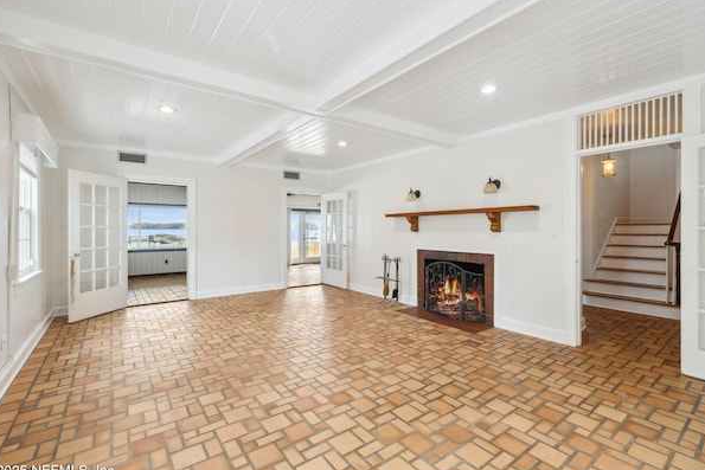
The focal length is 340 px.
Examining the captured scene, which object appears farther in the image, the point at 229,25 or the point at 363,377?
the point at 363,377

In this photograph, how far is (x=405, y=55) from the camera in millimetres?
2301

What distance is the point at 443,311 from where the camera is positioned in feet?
16.7

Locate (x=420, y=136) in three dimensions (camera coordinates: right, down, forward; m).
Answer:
(0.86, -1.25, 4.31)

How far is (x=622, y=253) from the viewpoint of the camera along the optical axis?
233 inches

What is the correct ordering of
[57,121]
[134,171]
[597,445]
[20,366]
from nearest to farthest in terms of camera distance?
[597,445], [20,366], [57,121], [134,171]

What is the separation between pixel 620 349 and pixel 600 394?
1.30 m

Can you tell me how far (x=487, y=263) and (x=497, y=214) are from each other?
67 centimetres

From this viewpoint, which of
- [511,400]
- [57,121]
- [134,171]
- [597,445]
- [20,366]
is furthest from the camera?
[134,171]

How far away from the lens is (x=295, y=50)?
255 cm

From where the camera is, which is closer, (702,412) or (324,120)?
(702,412)

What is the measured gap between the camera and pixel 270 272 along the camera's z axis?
705 cm

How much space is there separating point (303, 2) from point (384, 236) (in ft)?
14.9

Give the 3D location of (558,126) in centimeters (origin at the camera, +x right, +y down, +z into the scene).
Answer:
(230, -121, 374)

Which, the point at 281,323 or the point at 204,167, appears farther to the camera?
the point at 204,167

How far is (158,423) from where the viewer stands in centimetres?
225

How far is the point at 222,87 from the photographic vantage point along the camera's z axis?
2923mm

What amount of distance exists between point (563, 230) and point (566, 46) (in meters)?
2.02

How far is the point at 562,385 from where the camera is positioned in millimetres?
2712

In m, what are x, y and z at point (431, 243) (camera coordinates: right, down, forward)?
(1.25, 0.13, 5.29)

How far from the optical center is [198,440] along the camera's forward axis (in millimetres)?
2047

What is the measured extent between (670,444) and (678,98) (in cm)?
296

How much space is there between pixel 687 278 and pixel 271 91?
402cm
